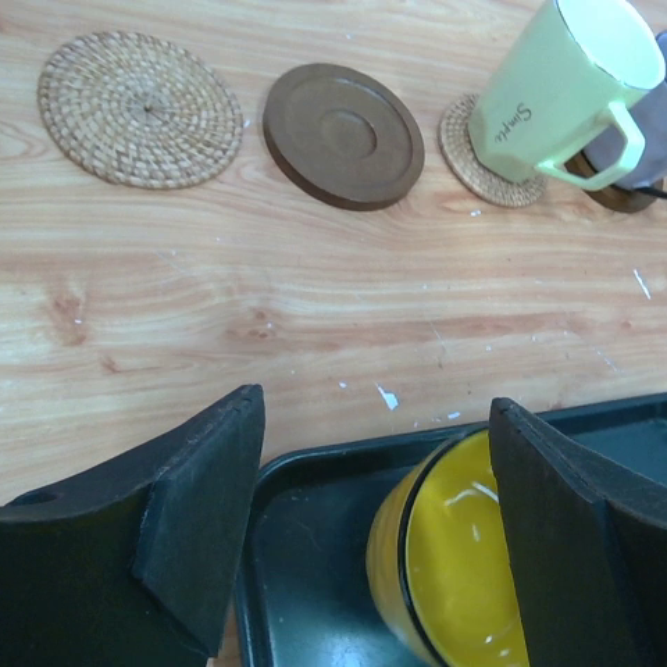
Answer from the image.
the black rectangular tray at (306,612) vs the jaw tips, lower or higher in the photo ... Lower
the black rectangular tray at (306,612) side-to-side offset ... Left: 3.2 cm
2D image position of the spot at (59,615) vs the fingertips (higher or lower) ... Lower
